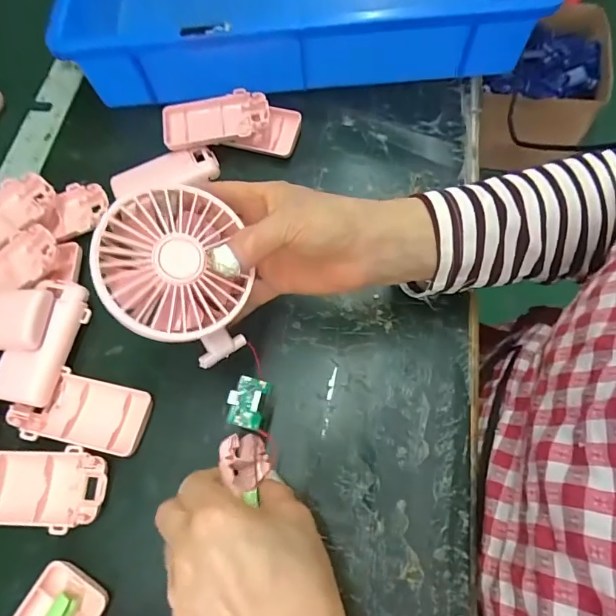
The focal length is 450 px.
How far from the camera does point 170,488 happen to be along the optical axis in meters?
0.313

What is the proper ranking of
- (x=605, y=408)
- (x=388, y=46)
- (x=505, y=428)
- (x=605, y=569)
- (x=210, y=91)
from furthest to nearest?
(x=210, y=91) → (x=388, y=46) → (x=505, y=428) → (x=605, y=408) → (x=605, y=569)

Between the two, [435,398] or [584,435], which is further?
[435,398]

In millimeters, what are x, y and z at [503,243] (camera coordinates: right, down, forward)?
(125, -41, 287)

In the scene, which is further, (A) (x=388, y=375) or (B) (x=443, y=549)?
(A) (x=388, y=375)

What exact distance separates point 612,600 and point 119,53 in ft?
1.565

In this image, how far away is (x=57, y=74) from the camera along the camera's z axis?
0.463m

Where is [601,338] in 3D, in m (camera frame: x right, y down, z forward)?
(0.136, 0.014, 0.208)

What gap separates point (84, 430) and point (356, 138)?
0.336 metres

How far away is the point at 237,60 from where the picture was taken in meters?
0.403

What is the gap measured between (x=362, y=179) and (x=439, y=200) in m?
0.130

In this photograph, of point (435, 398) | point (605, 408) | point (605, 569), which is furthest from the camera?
point (435, 398)

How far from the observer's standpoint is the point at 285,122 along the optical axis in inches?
16.20

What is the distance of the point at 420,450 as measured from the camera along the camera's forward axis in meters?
0.308

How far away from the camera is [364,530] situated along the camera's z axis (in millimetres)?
291

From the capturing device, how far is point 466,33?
381 millimetres

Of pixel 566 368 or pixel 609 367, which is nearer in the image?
pixel 609 367

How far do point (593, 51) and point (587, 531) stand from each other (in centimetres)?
136.5

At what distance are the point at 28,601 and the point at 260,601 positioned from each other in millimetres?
177

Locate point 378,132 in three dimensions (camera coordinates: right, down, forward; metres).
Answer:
(0.065, -0.164, 0.418)

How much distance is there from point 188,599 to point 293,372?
6.41 inches

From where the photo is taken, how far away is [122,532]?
0.300m

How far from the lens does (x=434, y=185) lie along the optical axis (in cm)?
39.5
